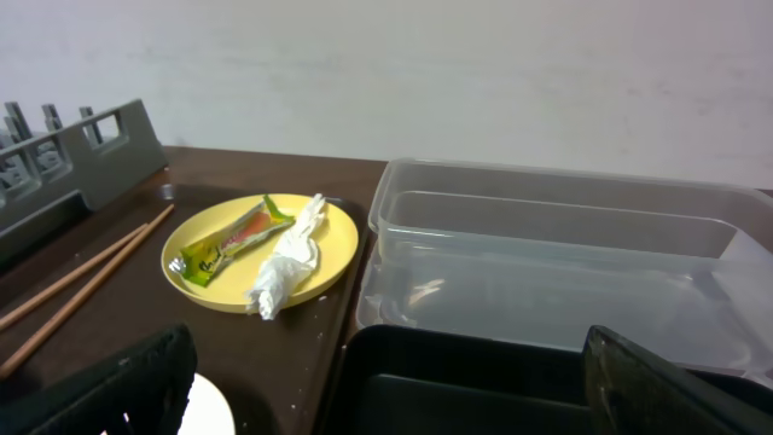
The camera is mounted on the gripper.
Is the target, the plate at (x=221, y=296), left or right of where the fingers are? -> Pretty sure it's left.
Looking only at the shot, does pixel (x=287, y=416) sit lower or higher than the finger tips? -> Pixel (x=287, y=416) is lower in the shot.
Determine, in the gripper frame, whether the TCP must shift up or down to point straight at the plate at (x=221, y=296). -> It's down in the gripper's frame.
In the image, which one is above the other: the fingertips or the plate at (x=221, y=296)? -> The plate at (x=221, y=296) appears above the fingertips in the image.
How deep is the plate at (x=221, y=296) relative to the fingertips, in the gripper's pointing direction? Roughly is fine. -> 21 centimetres along the approach axis.
